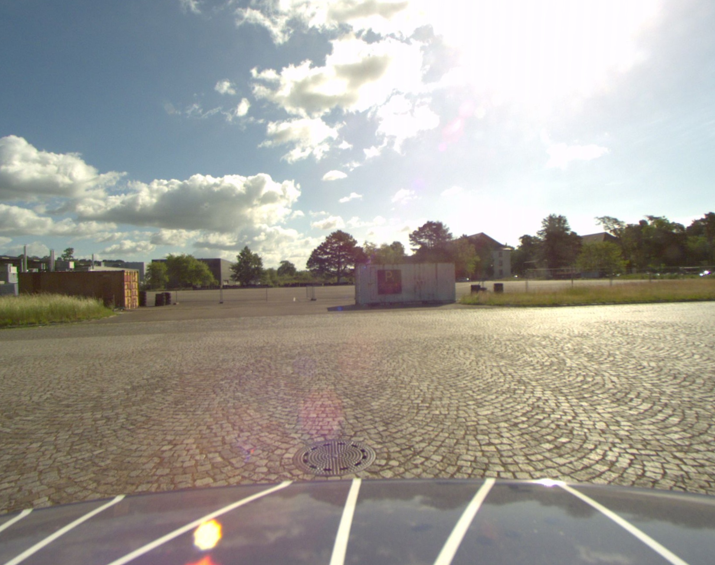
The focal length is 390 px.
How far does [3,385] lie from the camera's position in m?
6.95

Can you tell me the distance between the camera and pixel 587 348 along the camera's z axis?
29.8 ft

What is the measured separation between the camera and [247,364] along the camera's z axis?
8.09 metres

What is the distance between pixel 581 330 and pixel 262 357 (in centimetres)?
948

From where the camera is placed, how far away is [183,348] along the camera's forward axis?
10220 mm

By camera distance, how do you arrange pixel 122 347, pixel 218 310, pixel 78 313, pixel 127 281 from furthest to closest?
pixel 127 281 → pixel 218 310 → pixel 78 313 → pixel 122 347

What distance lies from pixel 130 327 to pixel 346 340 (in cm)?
1047

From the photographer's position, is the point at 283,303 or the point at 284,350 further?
the point at 283,303

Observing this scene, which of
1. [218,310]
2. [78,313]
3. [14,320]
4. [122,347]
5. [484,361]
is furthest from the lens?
[218,310]

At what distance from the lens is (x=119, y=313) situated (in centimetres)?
2384

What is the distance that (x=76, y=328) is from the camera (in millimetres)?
17312

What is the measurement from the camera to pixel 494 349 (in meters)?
9.06

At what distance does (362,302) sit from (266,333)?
11.1 m

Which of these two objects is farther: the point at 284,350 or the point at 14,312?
the point at 14,312

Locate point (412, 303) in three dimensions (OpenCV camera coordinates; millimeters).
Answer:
(3451, 1275, 24519)

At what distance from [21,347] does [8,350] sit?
0.48m

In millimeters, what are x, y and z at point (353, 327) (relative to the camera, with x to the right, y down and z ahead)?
(-122, 1572, 13734)

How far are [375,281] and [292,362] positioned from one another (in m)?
16.2

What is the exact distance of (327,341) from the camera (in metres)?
10.9

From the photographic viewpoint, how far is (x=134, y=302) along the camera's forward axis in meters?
25.9

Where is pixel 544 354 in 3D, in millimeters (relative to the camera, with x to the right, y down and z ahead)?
(3951, 1516, 8328)

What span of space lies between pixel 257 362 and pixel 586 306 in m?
19.6
